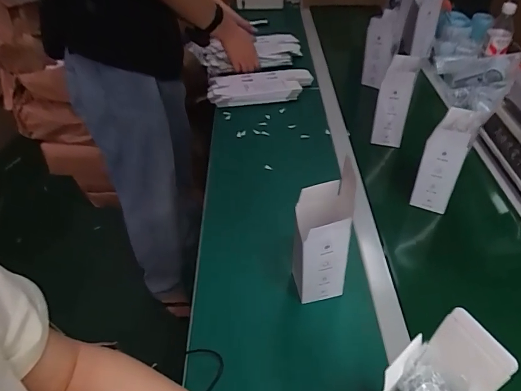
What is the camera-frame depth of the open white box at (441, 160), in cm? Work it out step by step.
Edges: (463, 108), (422, 209)
Physical size across the line of sight ≈ 21.2 cm
Apparent size = √((463 − 422)² + (209 − 108)²) = 109 px
Focal length ≈ 380 px
Distance from the camera = focal length × physical size / apparent size = 380 × 21.2 / 109 = 73.9 cm
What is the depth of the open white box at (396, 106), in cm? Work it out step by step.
Edges: (405, 55), (381, 145)
Physical size across the line of sight ≈ 22.1 cm
Apparent size = √((405 − 381)² + (145 − 55)²) = 93 px
Distance from the camera = focal length × physical size / apparent size = 380 × 22.1 / 93 = 90.3 cm
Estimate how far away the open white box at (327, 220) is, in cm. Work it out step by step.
Edges: (347, 155), (335, 297)
Physical size across the line of sight ≈ 21.5 cm
Apparent size = √((347 − 335)² + (297 − 155)²) = 143 px
Distance from the camera = focal length × physical size / apparent size = 380 × 21.5 / 143 = 57.1 cm
